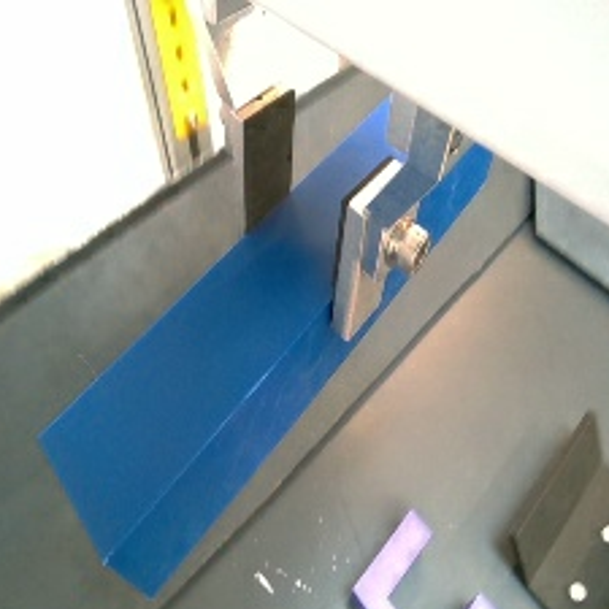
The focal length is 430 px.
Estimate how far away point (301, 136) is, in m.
0.379
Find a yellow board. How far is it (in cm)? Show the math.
Position in the image: (174, 33)
Endpoints: (164, 70), (199, 64)
Apparent span = √((199 − 164)² + (70 − 64)²) = 36 px
Physical span ≈ 2.9 cm
Distance from the camera = focal length × physical span ÷ apparent span = 430 × 2.9 ÷ 36 = 34.6 cm
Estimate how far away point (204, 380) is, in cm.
13.9
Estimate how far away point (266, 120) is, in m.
0.148
